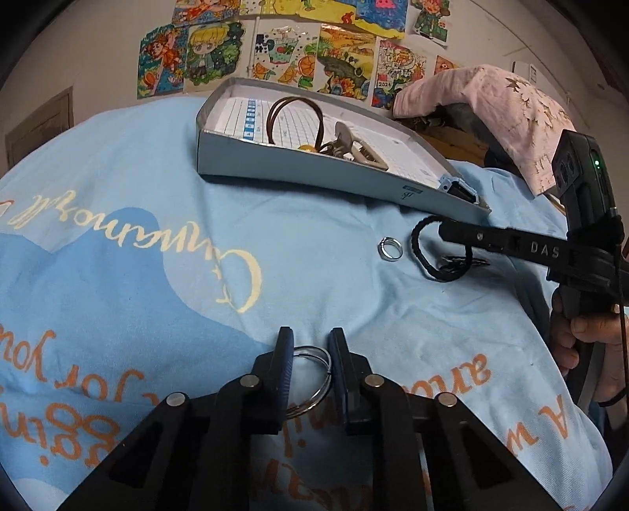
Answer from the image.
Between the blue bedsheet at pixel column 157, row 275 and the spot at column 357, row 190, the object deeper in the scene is the spot at column 357, row 190.
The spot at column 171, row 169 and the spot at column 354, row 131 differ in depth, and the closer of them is the spot at column 171, row 169.
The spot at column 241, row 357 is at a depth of 0.09 m.
